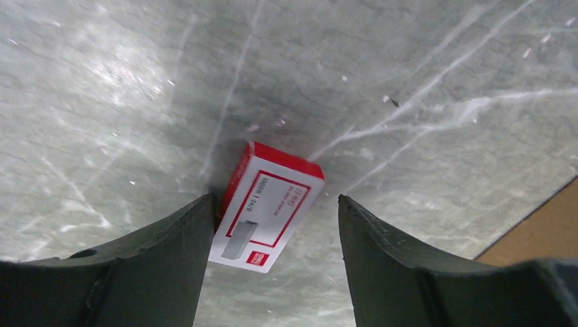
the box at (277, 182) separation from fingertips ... 0.020 m
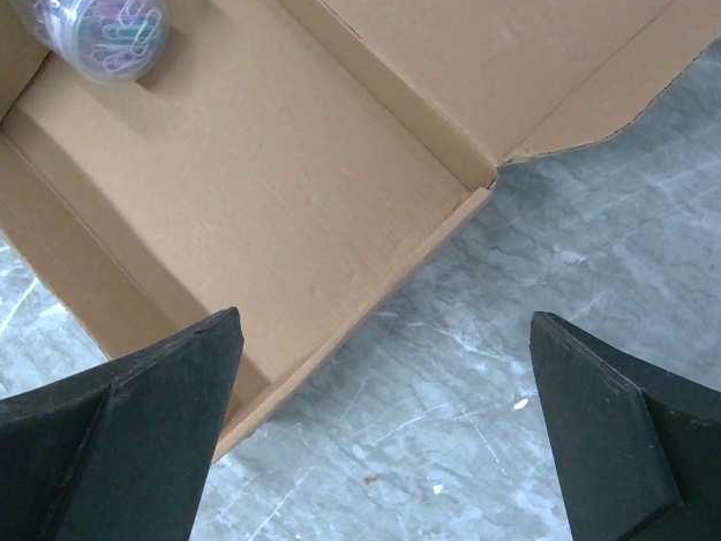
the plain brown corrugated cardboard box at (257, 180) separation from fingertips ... 0.172 m
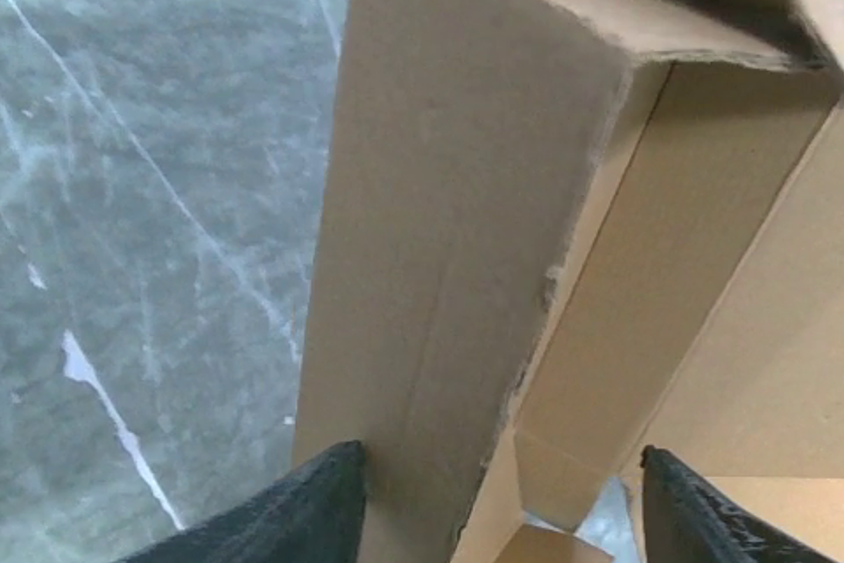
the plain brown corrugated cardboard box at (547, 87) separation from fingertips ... 0.075 m
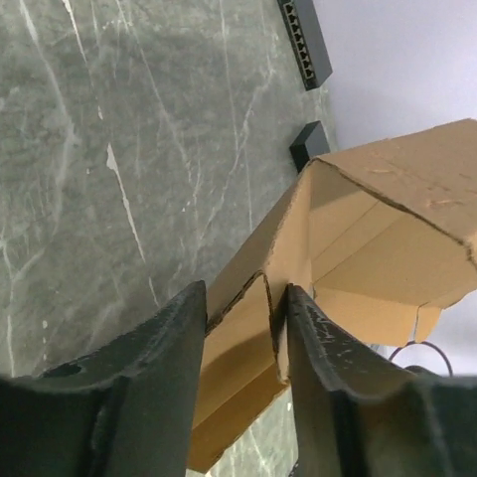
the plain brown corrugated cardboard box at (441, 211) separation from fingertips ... 0.075 m
